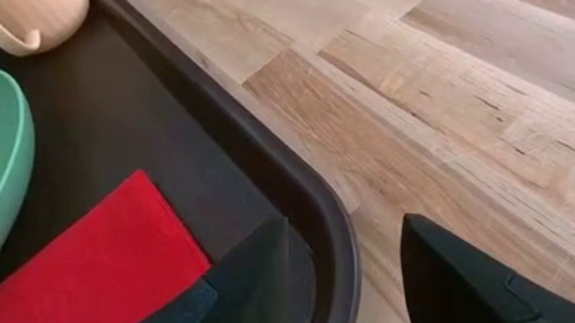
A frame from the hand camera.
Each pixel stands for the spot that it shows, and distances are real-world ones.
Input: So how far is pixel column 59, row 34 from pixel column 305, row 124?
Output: Somewhere around 24.8 centimeters.
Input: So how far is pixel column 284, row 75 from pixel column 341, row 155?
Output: Somewhere around 7.3 centimeters.
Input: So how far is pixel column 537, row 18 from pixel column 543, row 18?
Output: Somewhere around 0.3 centimeters.
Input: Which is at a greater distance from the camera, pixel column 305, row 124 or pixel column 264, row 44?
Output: It's pixel column 264, row 44.
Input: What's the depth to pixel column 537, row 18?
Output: Its depth is about 23.2 centimeters.
